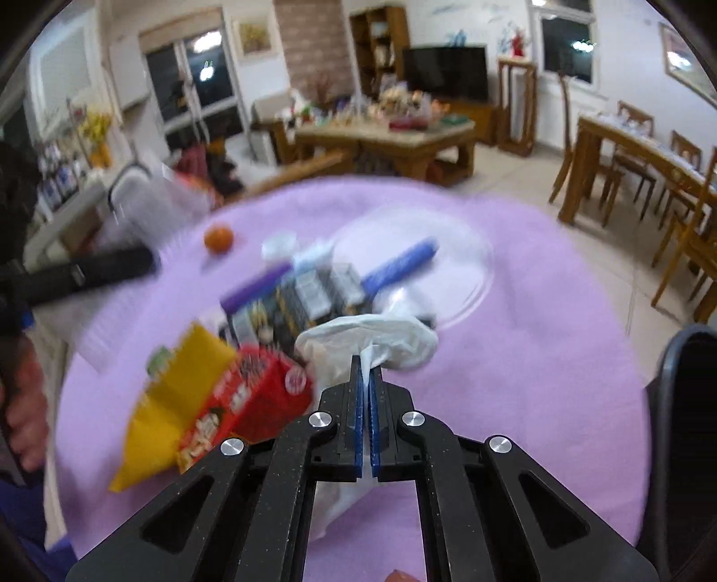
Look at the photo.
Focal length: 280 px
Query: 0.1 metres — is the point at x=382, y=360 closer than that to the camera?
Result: nope
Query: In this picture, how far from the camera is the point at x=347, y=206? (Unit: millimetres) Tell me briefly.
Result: Relative to the camera, the point at x=347, y=206 sits at a depth of 323 millimetres.
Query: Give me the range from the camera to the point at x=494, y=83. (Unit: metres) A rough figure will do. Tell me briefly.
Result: The point at x=494, y=83 sits 2.07 metres from the camera.
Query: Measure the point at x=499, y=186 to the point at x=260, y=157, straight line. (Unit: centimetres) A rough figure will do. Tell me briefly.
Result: As the crow flies, the point at x=499, y=186 to the point at x=260, y=157 is 256 centimetres.
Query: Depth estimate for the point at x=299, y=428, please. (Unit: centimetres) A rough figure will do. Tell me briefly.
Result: In camera coordinates, the point at x=299, y=428 has a depth of 8 centimetres.
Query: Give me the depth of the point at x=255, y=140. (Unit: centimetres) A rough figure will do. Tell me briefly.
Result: From the viewpoint of this photo, the point at x=255, y=140 is 270 centimetres away.
